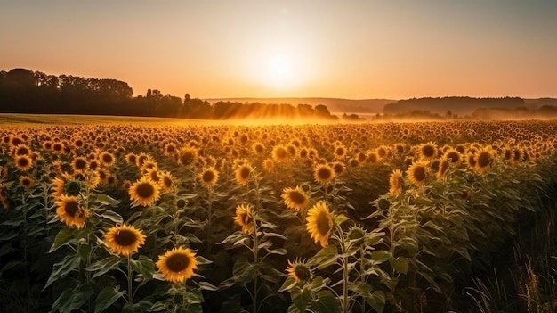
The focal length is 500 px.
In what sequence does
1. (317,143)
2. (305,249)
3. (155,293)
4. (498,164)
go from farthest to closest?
(317,143) > (498,164) > (305,249) > (155,293)

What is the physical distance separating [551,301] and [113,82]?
75557 millimetres

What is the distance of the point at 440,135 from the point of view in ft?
73.0

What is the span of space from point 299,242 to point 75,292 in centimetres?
300

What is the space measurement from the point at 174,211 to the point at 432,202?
3249 millimetres

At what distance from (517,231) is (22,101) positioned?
69.6m

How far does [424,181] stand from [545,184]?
20.7ft

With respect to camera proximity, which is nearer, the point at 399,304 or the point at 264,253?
the point at 399,304

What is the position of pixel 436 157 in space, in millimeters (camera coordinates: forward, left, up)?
(9180, -2888, -16)

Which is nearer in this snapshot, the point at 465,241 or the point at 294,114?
the point at 465,241

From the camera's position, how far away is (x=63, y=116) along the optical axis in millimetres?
59656

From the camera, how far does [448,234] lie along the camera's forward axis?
22.1 ft

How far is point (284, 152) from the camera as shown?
9.95 metres

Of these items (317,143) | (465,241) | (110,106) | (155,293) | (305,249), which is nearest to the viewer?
(155,293)

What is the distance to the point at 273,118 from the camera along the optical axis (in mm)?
66062

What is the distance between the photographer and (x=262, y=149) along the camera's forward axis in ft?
38.8

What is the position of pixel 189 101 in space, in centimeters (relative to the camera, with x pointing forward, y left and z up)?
(7594, 1353, 835)

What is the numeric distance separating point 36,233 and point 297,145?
736cm

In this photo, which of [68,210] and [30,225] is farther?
[30,225]

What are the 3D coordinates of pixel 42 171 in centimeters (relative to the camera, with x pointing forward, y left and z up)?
(916, 431, -28)

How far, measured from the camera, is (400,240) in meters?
5.09

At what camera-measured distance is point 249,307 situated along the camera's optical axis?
561 cm

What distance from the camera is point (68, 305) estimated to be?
429cm
